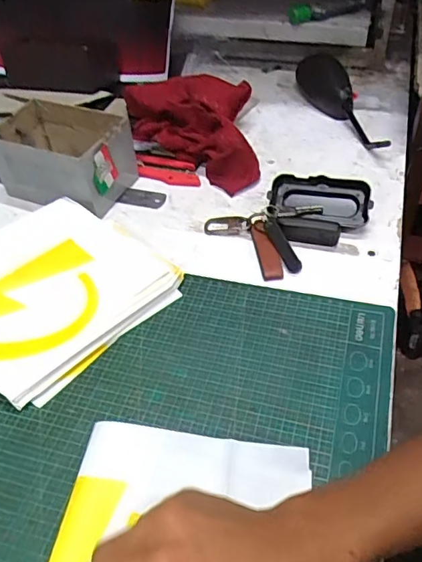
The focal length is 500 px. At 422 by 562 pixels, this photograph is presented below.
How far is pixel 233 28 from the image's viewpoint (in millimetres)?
868

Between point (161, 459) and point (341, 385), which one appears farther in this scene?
point (341, 385)

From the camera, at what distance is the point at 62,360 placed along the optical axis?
446 millimetres

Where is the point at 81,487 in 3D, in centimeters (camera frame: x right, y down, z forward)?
(-8.9, 14.2, 34.3)

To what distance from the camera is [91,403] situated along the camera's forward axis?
1.386ft

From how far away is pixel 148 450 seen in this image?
1.166ft

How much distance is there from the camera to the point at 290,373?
42.9 centimetres

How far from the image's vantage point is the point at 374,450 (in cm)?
37.7

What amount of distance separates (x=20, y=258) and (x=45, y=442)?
0.216m

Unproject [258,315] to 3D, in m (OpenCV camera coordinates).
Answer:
(0.046, 0.033, 0.481)

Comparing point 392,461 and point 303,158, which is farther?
point 303,158

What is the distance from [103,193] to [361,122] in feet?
1.323

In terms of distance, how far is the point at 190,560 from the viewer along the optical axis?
255mm

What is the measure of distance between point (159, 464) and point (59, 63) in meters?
0.774

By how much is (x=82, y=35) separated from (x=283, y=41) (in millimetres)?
340

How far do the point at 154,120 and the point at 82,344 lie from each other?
1.205 ft

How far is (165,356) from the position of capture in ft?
1.487

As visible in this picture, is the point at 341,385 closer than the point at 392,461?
No

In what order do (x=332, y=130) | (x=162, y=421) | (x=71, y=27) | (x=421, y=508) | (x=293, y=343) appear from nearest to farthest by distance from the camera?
(x=421, y=508) → (x=162, y=421) → (x=293, y=343) → (x=332, y=130) → (x=71, y=27)

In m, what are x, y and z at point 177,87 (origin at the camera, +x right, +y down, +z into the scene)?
(-0.046, -0.268, 0.699)

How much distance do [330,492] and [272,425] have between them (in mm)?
97

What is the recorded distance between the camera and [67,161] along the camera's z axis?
56.5cm

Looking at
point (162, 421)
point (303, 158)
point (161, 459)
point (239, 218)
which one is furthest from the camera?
point (303, 158)
